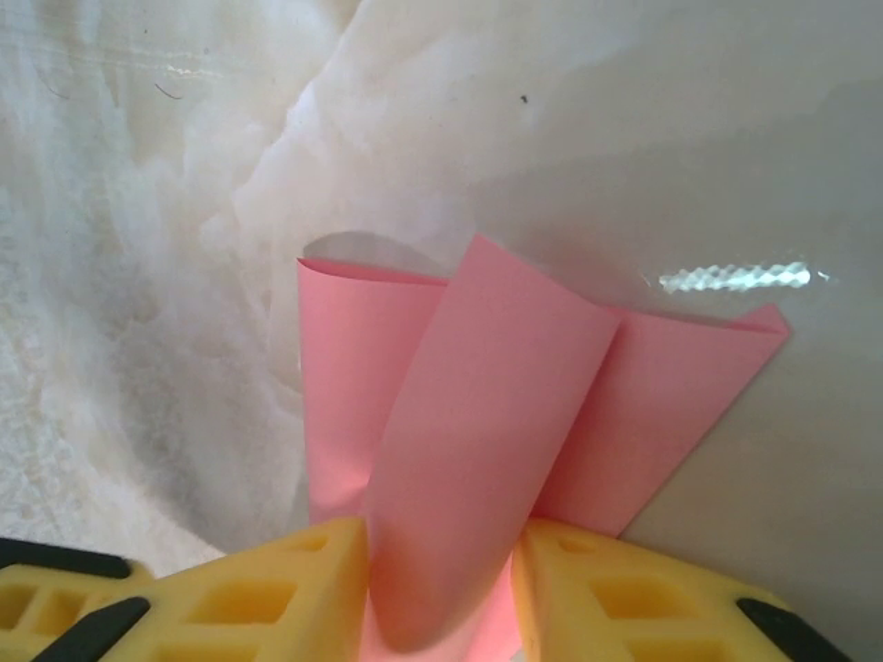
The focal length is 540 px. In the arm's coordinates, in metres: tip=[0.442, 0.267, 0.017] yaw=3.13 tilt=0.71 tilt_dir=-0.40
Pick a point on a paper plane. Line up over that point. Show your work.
Paper plane: at (483, 386)
Going straight down, the gripper lands at: (445, 541)
Offset right in the image ≈ 0.011 m
Offset up in the image ≈ 0.031 m
Image right, in the arm's axes = (cos(yaw), sin(yaw)) = (cos(3.13), sin(3.13)) = (-1.000, 0.012)
Image up, in the arm's axes = (-sin(yaw), cos(yaw)) = (-0.012, -1.000)
Move = offset right × image right + offset up × image up = 0.011 × (-1.000, 0.012) + 0.031 × (-0.012, -1.000) = (-0.011, -0.031) m
Goal = tip + move = (0.442, 0.267) + (-0.011, -0.031) = (0.431, 0.236) m
Distance to move = √((-0.011)² + (-0.031)²) = 0.033 m
Lined up to begin with (within 0.02 m)? 0.033 ≥ 0.02, so no
